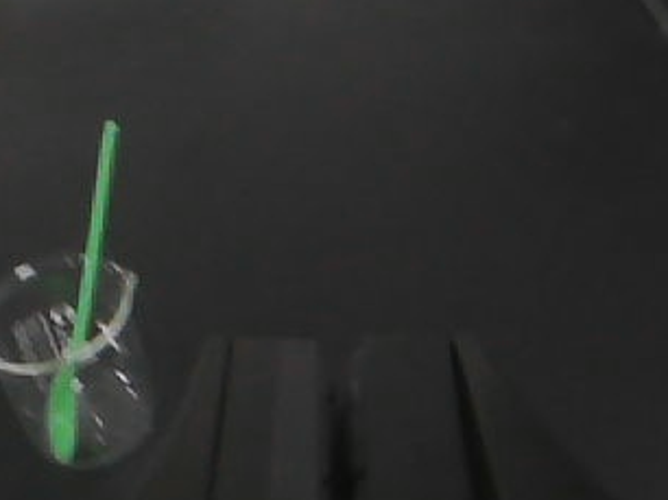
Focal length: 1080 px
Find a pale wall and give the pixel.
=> I'd need a view that shows the pale wall, and this one doesn't.
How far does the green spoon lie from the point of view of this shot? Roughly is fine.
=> Around 14 in
